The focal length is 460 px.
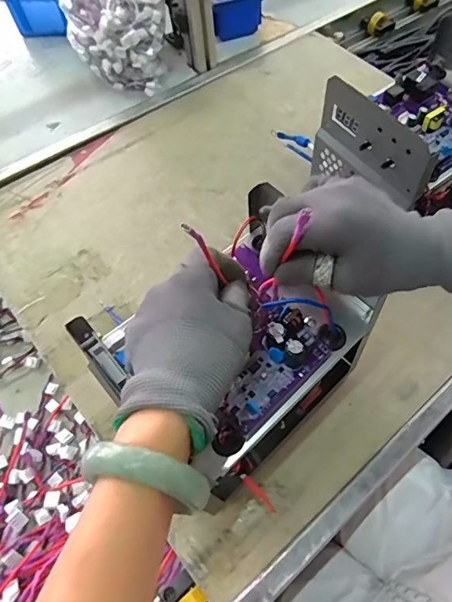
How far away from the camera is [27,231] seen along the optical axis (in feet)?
2.121

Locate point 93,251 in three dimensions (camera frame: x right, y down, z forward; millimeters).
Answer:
(-168, -66, 622)

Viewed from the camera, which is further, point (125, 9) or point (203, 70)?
point (203, 70)

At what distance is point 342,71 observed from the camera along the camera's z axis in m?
0.763

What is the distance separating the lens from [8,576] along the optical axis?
51.3 cm

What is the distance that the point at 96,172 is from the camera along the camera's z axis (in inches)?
27.29

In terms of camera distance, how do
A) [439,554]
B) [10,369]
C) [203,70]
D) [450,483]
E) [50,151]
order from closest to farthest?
1. [439,554]
2. [450,483]
3. [10,369]
4. [50,151]
5. [203,70]

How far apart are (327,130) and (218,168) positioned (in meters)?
0.198

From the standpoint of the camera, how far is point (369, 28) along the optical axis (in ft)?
2.970

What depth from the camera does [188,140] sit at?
0.709 metres

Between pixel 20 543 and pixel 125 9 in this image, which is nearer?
pixel 20 543

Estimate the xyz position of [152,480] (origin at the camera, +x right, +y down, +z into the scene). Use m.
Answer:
(-0.035, 0.088, 0.237)

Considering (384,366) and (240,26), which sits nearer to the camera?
(384,366)

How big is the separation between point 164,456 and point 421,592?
13.54 inches

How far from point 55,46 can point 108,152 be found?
0.921ft

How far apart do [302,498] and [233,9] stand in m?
0.784

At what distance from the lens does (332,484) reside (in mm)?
463

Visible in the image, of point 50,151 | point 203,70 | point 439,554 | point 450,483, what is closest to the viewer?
point 439,554

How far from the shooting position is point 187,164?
689mm

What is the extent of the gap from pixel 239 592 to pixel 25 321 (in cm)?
37.7

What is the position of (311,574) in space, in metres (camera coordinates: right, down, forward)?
(0.105, 0.326, 0.557)

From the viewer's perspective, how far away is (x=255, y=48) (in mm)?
831

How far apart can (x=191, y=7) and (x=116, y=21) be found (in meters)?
0.115
